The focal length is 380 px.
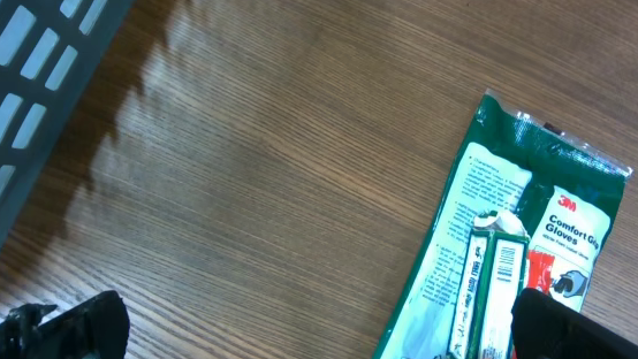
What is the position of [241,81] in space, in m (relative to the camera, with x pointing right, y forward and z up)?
(-0.056, 0.271, 0.071)

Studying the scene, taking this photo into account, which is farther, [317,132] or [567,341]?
[317,132]

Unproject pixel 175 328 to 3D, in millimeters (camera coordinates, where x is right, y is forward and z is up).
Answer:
(-97, 254, -101)

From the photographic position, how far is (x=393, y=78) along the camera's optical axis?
0.923 feet

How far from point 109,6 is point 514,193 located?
0.992 ft

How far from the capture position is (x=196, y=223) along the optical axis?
0.854 ft

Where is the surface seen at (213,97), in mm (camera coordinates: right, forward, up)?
(-75, 268, 59)

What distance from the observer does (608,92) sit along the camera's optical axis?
29.7 cm

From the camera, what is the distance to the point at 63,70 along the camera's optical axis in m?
0.23

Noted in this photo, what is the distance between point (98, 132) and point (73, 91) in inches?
1.20

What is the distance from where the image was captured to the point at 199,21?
0.27m

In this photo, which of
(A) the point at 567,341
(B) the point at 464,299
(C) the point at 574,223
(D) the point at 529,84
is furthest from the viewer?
(D) the point at 529,84

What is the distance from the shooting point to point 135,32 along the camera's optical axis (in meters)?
0.27

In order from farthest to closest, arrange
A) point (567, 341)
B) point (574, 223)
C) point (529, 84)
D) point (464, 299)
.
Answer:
point (529, 84)
point (574, 223)
point (464, 299)
point (567, 341)

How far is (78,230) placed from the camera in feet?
0.83

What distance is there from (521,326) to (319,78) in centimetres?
22.3

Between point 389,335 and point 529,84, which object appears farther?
point 529,84

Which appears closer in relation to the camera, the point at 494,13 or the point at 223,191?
the point at 223,191

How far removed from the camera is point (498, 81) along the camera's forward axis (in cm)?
28.9

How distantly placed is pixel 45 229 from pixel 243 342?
154 mm

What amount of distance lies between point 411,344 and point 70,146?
0.27 m

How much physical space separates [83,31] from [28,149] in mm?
80

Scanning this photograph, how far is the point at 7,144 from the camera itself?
211mm
